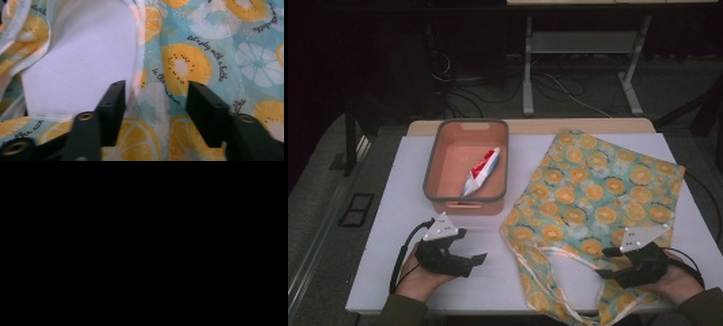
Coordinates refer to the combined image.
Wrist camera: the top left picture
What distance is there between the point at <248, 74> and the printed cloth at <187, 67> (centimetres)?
About 4.9 centimeters.
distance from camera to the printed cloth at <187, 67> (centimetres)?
About 11.5 centimeters.
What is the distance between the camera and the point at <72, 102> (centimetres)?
About 10.3 centimeters.
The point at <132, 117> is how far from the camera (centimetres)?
About 9.0 centimeters.
